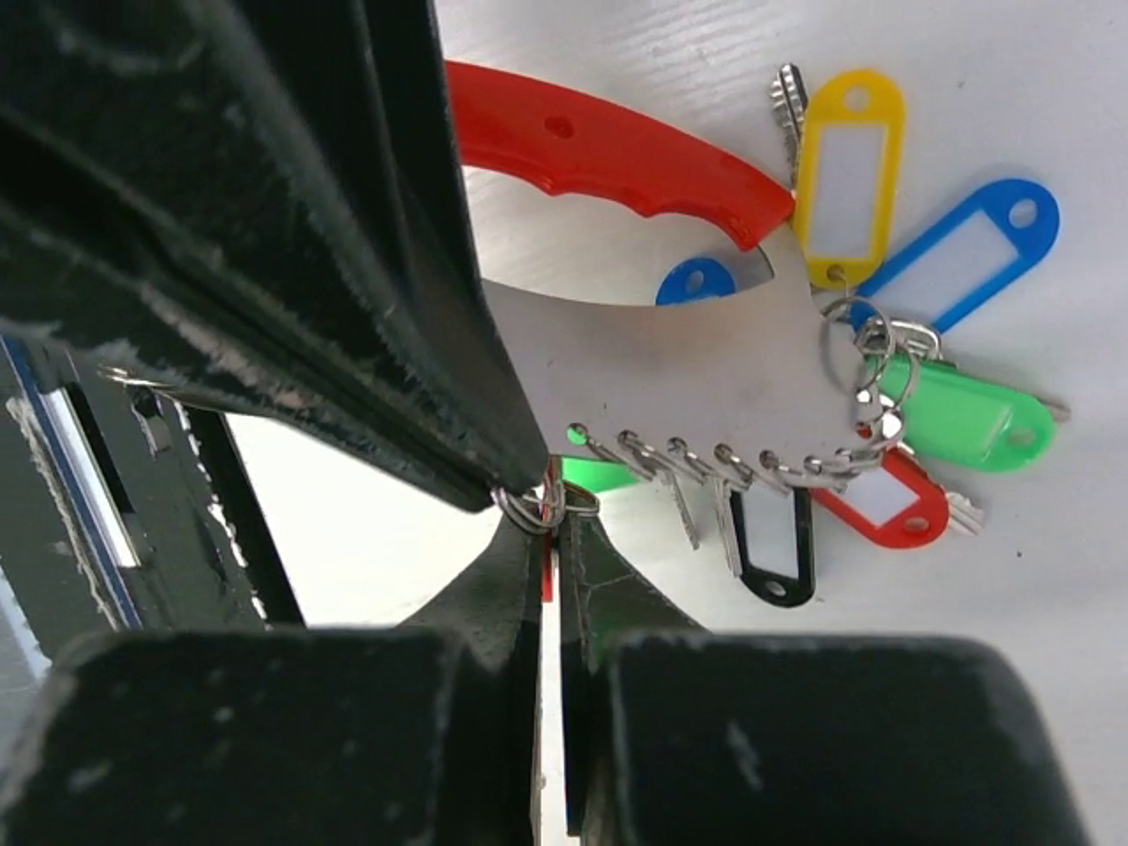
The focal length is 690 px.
The actual length of the green tag at (x=964, y=422) is close to 3.2 cm.
Side to side, the width of the yellow tag at (x=855, y=115) is about 2.2 cm.
The span of the blue tag at (x=1000, y=230) from edge to edge is 2.2 cm.
To grasp the green tag at (x=964, y=422), the gripper must open about 2.0 cm.
The estimated depth of the yellow tag at (x=855, y=115) from the camera is 15.7 cm.
